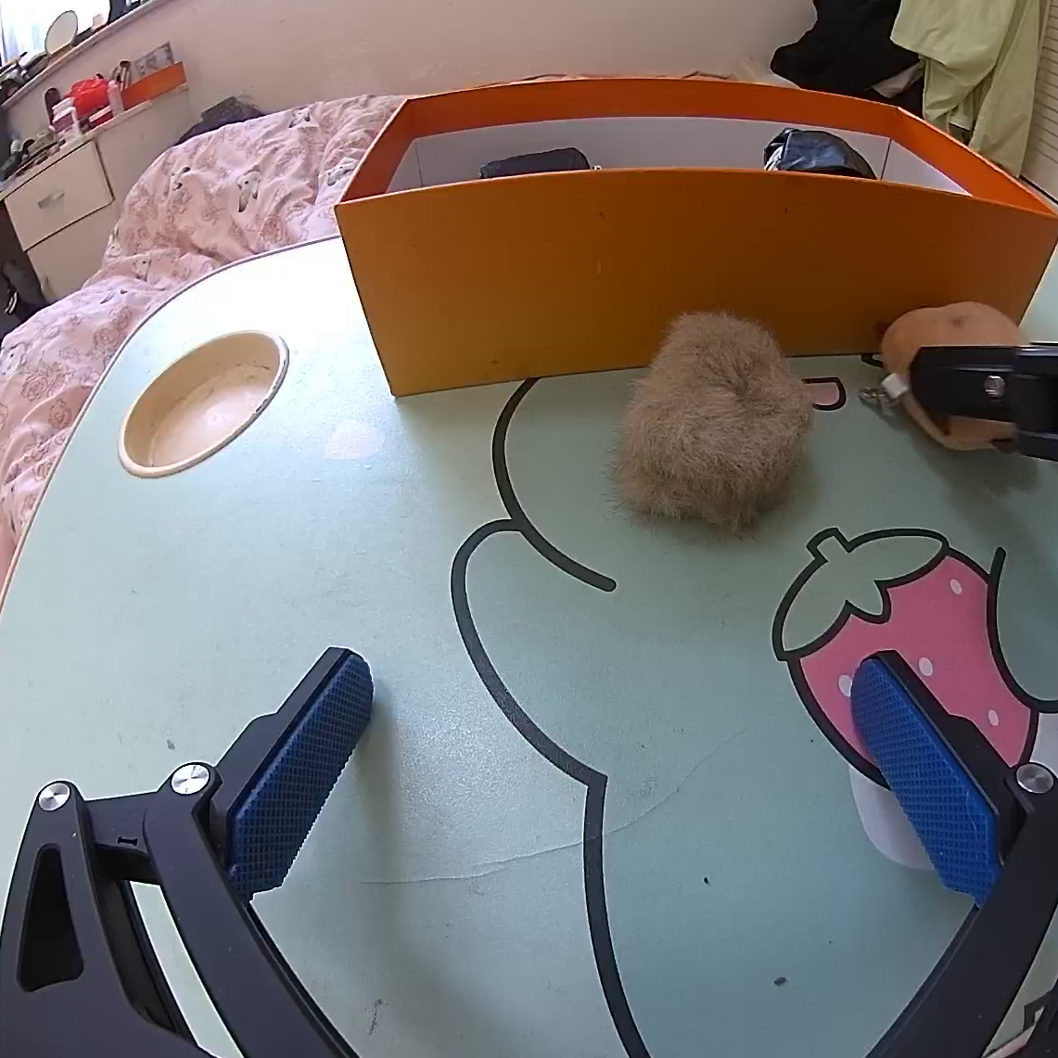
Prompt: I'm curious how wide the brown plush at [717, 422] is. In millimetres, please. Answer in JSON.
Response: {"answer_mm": 41}

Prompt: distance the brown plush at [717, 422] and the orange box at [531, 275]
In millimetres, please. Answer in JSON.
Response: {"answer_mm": 65}

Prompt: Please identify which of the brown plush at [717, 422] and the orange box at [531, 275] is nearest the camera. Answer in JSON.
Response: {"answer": "brown plush"}

